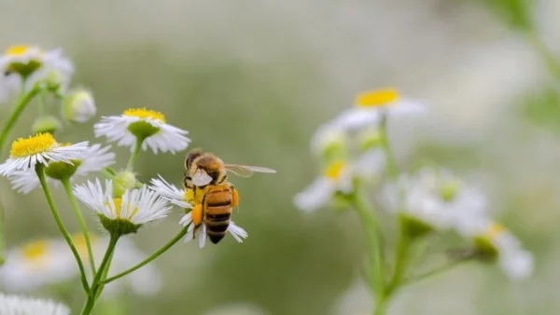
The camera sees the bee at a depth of twenty centimetres.
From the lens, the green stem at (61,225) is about eighteen centimetres away.
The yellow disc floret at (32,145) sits nineteen centimetres from the camera.
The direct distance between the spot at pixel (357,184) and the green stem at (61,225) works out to eleven centimetres.
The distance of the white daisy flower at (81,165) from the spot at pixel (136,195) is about two centimetres.
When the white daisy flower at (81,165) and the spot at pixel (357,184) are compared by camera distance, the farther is the spot at pixel (357,184).
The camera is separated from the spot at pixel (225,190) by twenty centimetres.
